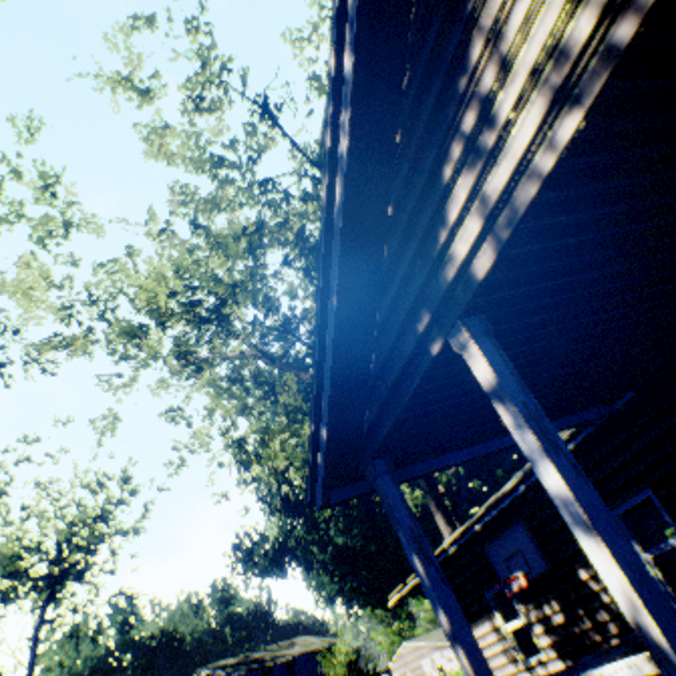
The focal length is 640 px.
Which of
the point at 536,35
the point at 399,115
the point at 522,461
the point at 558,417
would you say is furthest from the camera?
the point at 522,461

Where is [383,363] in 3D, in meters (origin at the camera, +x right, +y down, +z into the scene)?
(0.41, 0.24, 6.22)

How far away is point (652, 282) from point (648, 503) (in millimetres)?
15593

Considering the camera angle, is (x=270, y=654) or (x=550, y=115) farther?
(x=270, y=654)

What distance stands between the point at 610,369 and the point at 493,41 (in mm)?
4711

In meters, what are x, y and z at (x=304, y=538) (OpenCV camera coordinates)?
(-2.83, 16.17, 51.84)

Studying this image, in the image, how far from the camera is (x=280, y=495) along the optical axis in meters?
49.7

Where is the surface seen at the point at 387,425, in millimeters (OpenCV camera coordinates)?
(464, 865, 6412)

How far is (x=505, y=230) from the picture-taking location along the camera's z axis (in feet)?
14.2

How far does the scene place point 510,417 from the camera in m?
4.71

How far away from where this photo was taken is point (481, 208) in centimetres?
450

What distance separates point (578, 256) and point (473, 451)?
3636 mm

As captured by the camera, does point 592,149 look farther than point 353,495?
No

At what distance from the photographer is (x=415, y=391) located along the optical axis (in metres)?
5.80

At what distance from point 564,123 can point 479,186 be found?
813mm

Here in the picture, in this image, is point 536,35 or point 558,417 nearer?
point 536,35

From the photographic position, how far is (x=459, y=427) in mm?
7193

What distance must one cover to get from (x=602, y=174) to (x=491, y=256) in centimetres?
82

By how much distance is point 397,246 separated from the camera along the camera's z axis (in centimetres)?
556

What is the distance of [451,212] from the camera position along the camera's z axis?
4799 mm

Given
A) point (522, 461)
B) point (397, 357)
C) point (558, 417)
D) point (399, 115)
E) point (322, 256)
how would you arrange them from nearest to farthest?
point (399, 115), point (322, 256), point (397, 357), point (558, 417), point (522, 461)

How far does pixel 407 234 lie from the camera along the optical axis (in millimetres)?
5379

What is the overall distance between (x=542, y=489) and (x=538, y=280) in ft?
27.5
